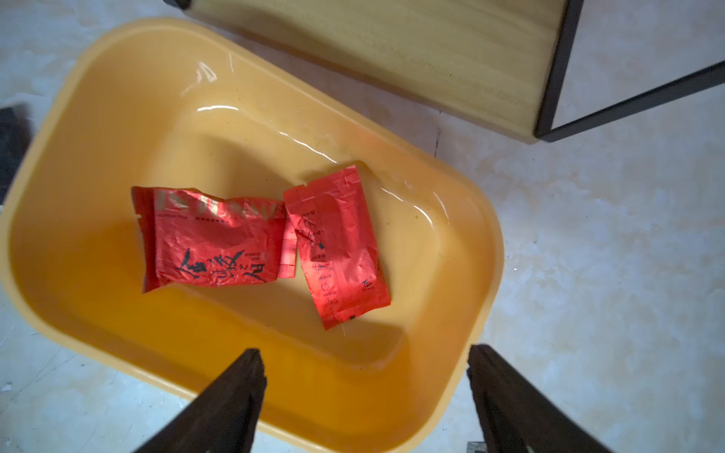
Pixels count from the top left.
Prompt: What is the projected distance from the fingertips to the shallow yellow plastic storage box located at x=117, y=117 along the approach direction? Round it.
Response: 10 centimetres

Prompt: How far are the tips of the gripper jaws from the crinkled red sachet? Round it.
Response: 11 centimetres

Prompt: Which horizontal and vertical shift centers the end effector on the shallow yellow plastic storage box? Round it.
Response: Left by 15 centimetres, up by 7 centimetres

